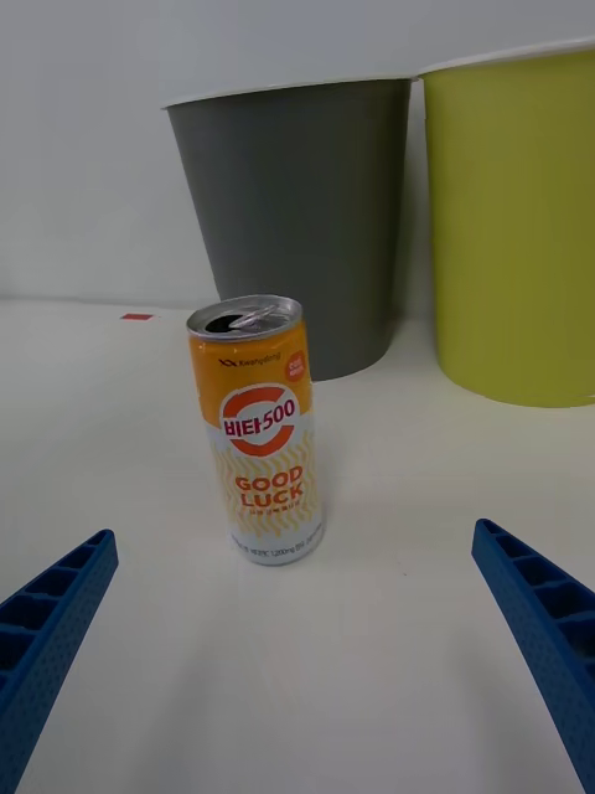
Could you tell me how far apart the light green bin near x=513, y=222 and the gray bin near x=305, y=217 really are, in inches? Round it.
6

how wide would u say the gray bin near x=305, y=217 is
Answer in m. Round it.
0.17

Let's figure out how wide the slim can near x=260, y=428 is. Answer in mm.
48

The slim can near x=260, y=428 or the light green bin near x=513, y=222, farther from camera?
light green bin

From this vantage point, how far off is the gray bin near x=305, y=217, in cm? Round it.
36

